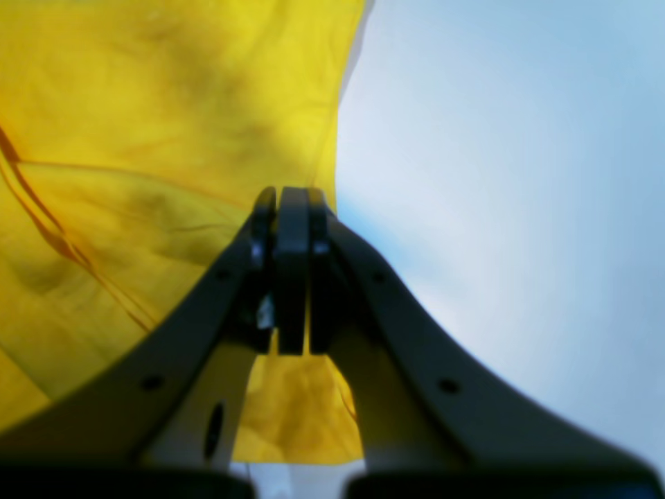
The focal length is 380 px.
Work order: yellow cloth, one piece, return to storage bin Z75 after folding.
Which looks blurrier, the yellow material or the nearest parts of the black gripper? The nearest gripper parts
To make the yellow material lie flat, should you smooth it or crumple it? Smooth
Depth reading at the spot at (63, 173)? 16.9 centimetres
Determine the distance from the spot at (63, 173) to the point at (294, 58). 12.1 centimetres
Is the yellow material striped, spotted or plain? Plain
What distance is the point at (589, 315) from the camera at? 18.6 centimetres
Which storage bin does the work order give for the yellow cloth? The work order gives storage bin Z75.
